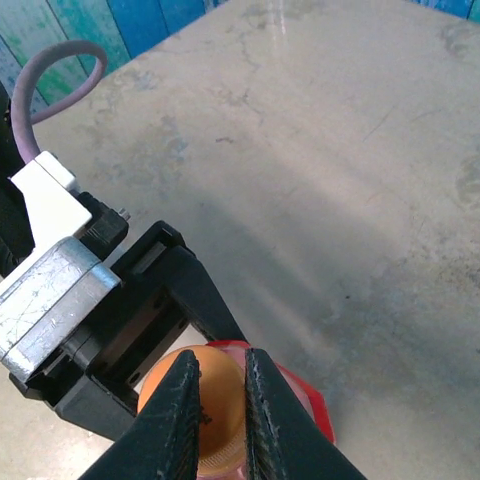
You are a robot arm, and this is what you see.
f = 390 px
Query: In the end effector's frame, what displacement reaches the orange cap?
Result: 0 mm left, 7 mm down, 1 mm back
